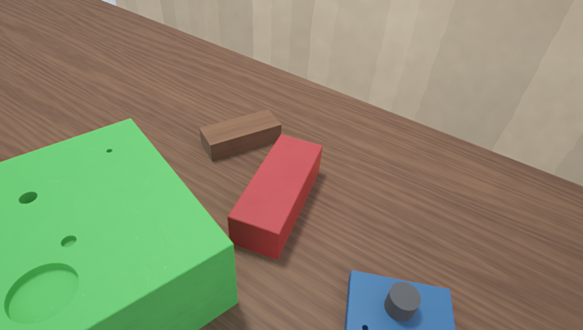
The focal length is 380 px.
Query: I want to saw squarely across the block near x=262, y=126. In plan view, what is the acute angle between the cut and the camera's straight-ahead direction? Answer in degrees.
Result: 30
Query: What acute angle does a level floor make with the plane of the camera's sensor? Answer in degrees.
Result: 48
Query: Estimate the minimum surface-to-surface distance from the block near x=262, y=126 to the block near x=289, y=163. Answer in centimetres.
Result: 2.8
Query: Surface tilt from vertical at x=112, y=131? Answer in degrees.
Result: 90
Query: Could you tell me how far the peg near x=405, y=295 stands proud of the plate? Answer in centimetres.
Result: 1.7
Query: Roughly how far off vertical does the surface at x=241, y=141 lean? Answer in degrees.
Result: 0
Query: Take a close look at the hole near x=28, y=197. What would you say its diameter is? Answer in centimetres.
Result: 1.1
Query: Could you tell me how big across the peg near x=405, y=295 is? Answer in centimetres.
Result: 2.1
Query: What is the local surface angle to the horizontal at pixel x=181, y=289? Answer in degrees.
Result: 90
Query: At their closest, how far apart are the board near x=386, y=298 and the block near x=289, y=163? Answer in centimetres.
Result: 5.7
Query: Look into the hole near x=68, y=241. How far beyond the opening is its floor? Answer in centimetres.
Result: 0.4
